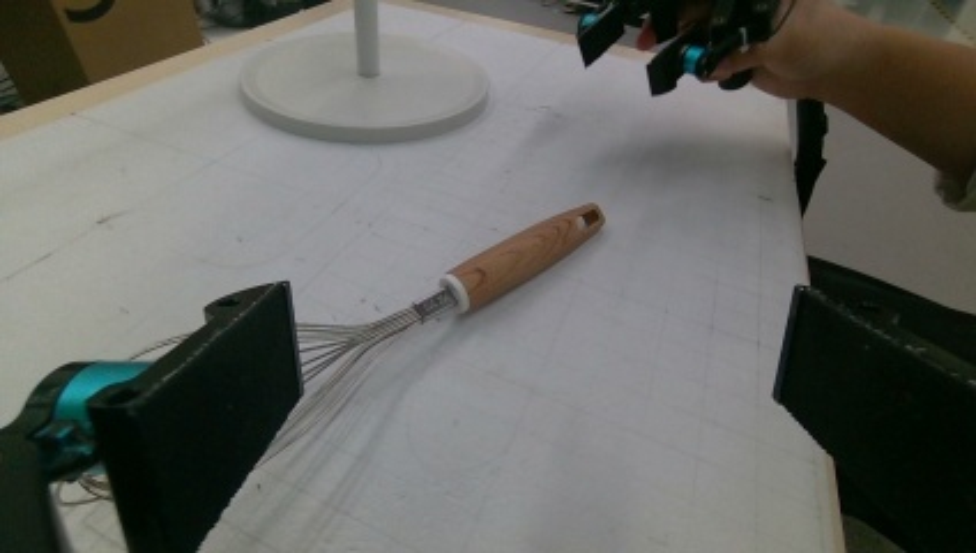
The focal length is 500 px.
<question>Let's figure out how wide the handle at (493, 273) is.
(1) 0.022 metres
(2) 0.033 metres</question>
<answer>(1)</answer>
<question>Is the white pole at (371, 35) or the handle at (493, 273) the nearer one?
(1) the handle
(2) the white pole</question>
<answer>(1)</answer>
